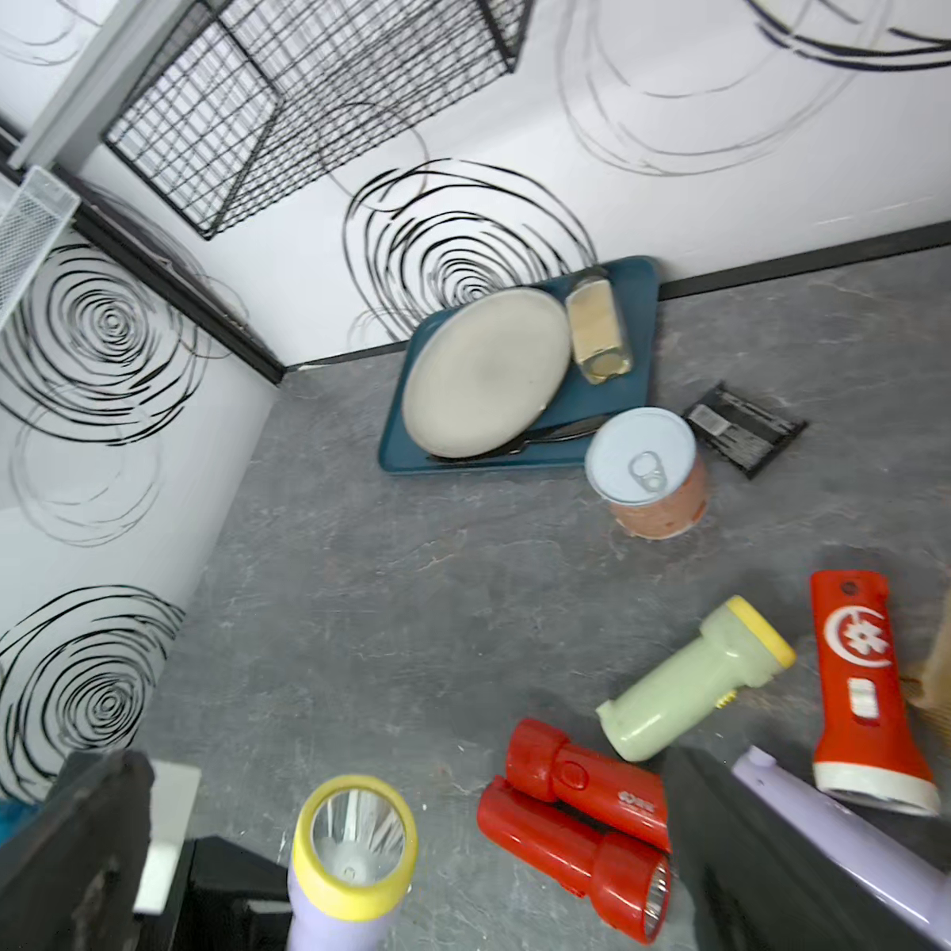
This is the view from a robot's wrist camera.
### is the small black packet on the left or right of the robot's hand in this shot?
right

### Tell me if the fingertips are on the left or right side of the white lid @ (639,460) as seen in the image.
left

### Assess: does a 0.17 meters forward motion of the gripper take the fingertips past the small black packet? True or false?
false

